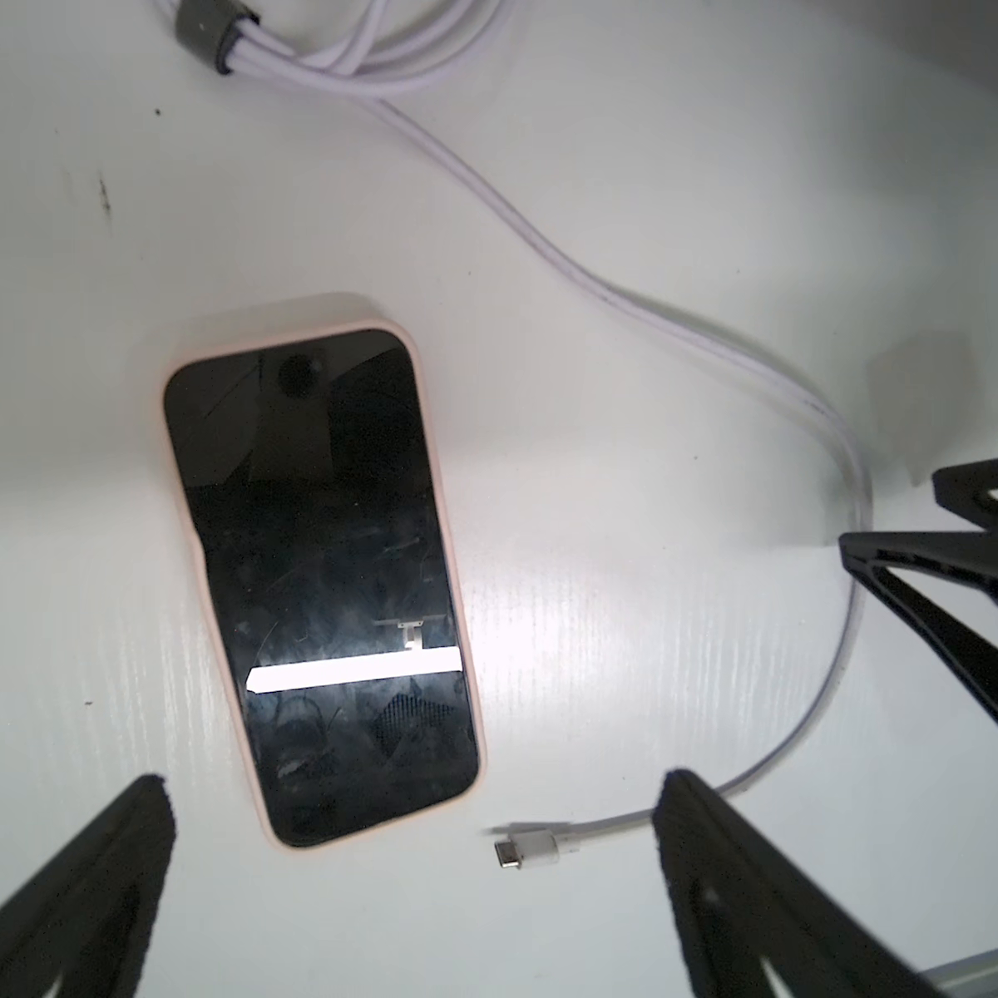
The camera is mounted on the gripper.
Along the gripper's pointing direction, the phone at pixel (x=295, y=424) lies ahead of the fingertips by nine centimetres.
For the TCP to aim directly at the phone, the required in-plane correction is three centimetres to the left and three centimetres up.
